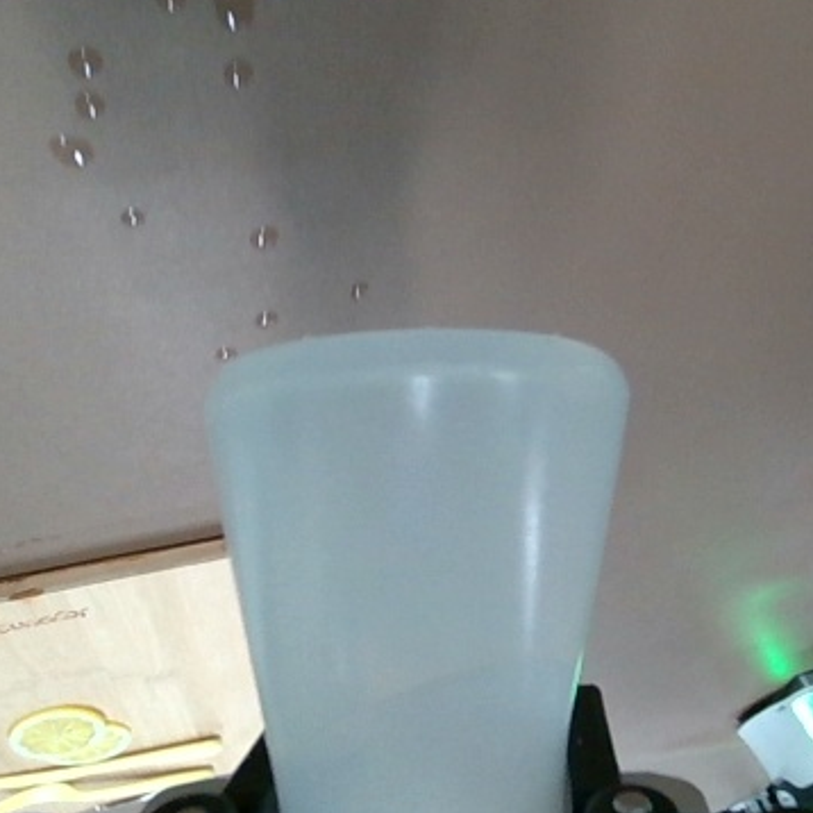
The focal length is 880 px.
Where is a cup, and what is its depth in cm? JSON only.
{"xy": [416, 480], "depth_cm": 11.9}
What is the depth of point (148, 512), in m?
0.47
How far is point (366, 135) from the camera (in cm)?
34.0
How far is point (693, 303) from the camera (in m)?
0.48
